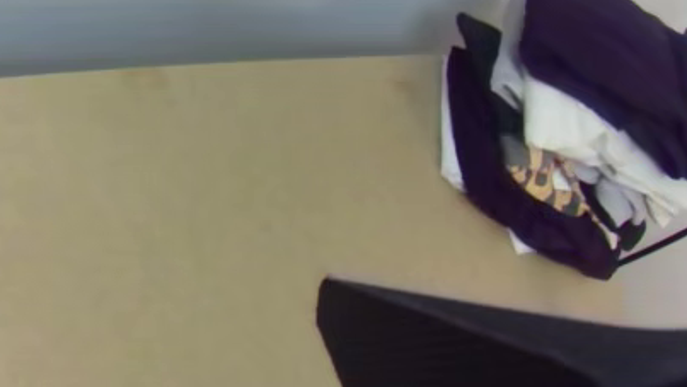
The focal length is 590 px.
Can you tell if the point at (x=532, y=121) is more than 23 centimetres away from the camera? True or false? true
I'd like the distance from the camera to the point at (x=447, y=280). (in centimeters) Round it. 59
Give an estimate of the distance between the point at (x=447, y=280) and the point at (x=212, y=179). (in centimeters) Round it. 27
How far back from the lens is the point at (x=152, y=328)? (in centimeters) Round it. 40
Need depth of the point at (x=486, y=34) from the camera. (in centimeters) Round it. 65
Estimate the real-world distance between the point at (x=268, y=381) and the point at (x=152, y=328). (in centimeters) Round it. 10
I need the actual distance from the point at (x=486, y=34) to the point at (x=532, y=121), not the on-screen one. (in centimeters) Round it. 15
